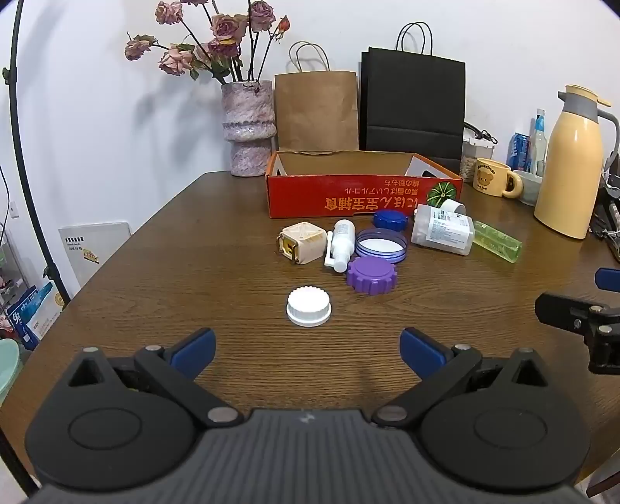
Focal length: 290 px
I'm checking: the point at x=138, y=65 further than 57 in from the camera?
nope
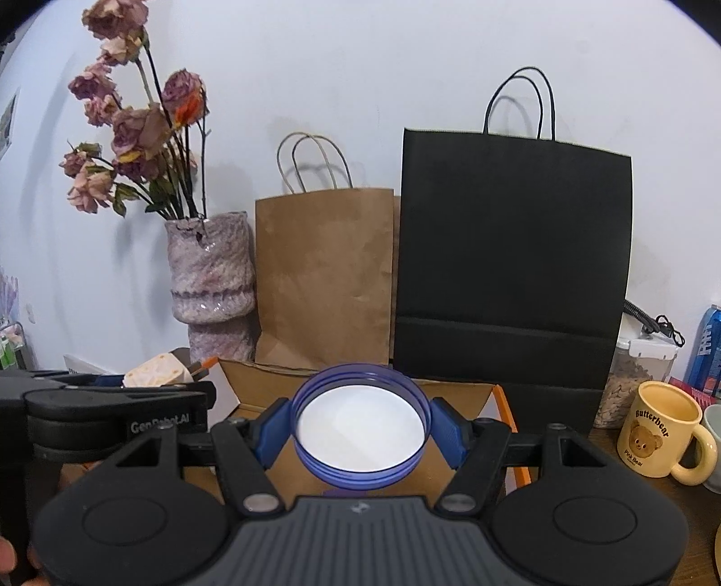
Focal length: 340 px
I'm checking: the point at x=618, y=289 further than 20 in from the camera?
nope
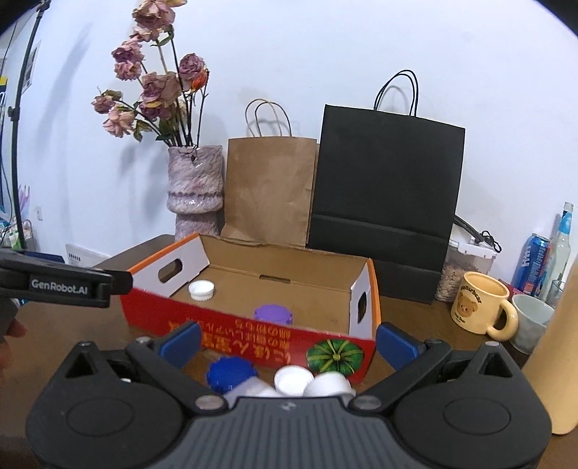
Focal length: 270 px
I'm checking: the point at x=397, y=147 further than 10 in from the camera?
yep
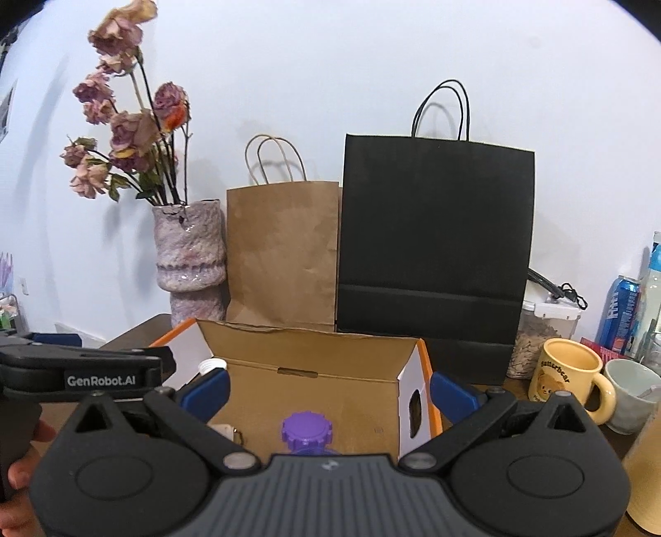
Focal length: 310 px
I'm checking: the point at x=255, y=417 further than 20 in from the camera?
nope
